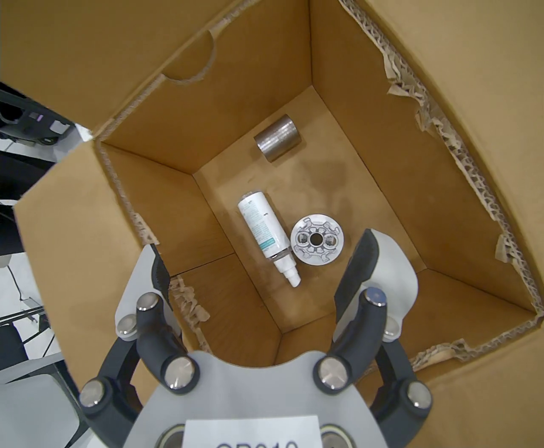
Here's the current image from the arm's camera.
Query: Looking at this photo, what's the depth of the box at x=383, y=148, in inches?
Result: Depth: 7.6 in.
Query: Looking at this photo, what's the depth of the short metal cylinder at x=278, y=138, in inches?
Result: Depth: 10.3 in.
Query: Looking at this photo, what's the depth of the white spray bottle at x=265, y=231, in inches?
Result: Depth: 10.5 in.
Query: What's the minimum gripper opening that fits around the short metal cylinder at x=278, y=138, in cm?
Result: 5.4 cm wide.
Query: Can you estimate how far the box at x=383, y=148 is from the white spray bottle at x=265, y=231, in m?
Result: Somewhere around 0.159 m.
